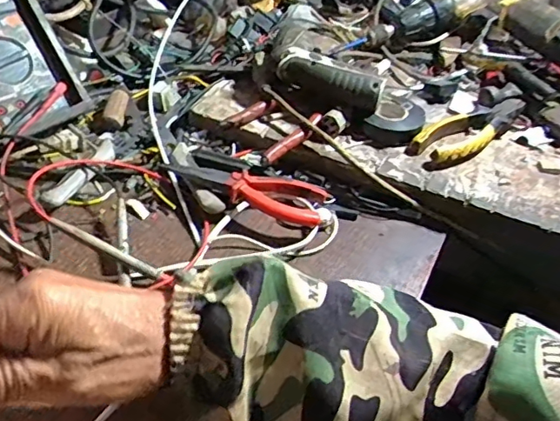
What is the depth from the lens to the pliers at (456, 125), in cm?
59.3
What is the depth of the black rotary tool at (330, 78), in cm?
58.1
